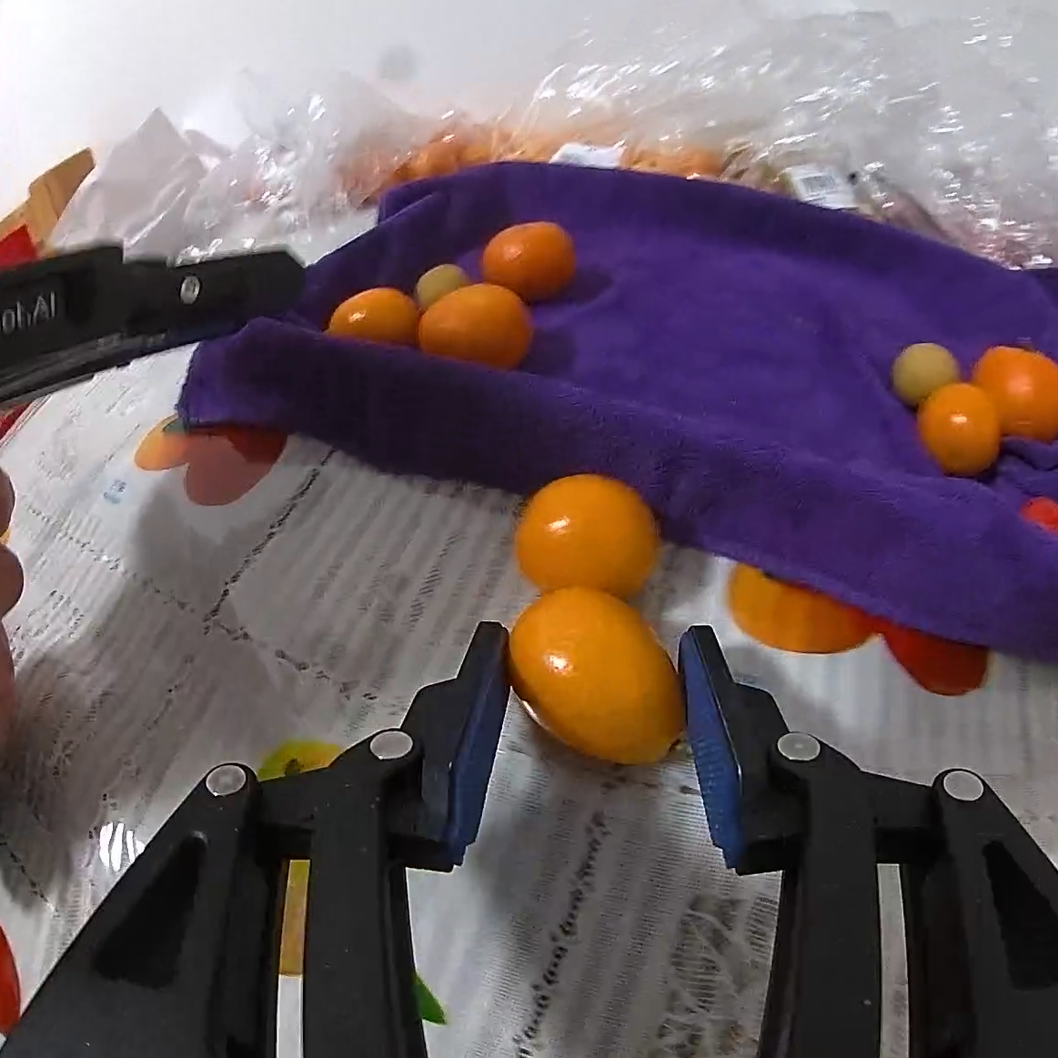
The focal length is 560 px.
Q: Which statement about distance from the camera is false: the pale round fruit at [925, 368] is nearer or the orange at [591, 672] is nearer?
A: the pale round fruit is nearer
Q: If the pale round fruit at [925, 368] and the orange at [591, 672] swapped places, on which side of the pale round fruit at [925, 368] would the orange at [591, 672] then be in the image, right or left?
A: right
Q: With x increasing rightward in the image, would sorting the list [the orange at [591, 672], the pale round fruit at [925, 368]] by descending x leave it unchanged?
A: no
